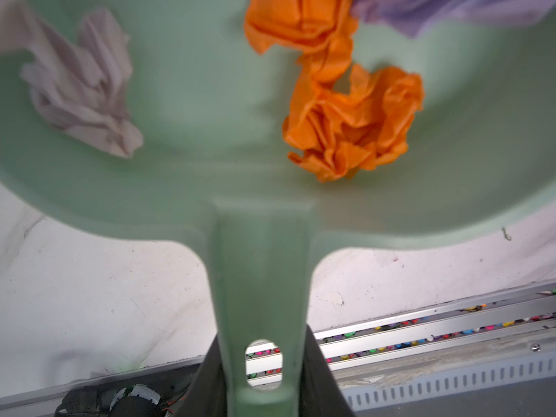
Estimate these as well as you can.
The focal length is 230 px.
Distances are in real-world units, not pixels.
> What's the distance between the point at (x=479, y=309) and the point at (x=24, y=347)?
54.3cm
> distance the point at (x=91, y=312) and the point at (x=332, y=338)
28.5cm
> Let me know whether the point at (x=56, y=293) is farther from the camera than 40cm. (yes/no)
no
> Depth of the point at (x=332, y=338) from the viewer?
29.0cm
> Camera distance of the point at (x=24, y=347)?
27.4cm
> Depth to the point at (x=91, y=312), please.
26.2cm
> distance from camera to the point at (x=479, y=309)?
28.0cm
